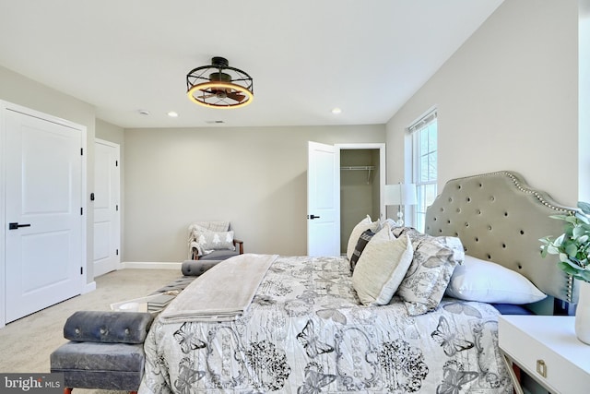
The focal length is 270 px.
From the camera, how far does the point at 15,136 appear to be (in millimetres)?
2738

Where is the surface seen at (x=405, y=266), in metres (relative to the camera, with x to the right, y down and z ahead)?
(0.63, 0.39, 1.51)

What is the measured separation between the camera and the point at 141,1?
171 centimetres

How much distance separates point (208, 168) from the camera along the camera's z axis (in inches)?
185

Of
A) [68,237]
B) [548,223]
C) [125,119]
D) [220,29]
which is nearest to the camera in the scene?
[548,223]

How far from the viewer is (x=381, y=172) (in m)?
4.46

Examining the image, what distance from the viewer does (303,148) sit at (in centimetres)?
462

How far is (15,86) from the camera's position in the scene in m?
2.72

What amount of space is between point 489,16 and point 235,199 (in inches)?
155

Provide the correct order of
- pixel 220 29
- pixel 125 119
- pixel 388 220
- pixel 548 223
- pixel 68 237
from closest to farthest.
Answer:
pixel 548 223
pixel 220 29
pixel 388 220
pixel 68 237
pixel 125 119

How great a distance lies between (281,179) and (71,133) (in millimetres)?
2930

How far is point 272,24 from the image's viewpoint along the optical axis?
76.2 inches

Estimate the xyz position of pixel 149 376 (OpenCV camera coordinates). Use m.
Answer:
(-0.76, 0.94, 1.40)

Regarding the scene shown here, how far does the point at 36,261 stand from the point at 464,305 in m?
4.06

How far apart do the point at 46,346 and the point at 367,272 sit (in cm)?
272

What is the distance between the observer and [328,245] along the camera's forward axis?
14.0 ft

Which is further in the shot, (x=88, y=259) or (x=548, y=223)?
(x=88, y=259)

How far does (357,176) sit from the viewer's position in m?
5.18

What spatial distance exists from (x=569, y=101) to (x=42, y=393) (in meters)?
3.18

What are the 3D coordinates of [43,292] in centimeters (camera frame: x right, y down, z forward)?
(-284, 107, 301)

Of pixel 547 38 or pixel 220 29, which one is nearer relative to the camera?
pixel 547 38

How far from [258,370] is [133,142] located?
15.5 feet

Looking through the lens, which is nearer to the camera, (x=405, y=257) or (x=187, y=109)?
(x=405, y=257)
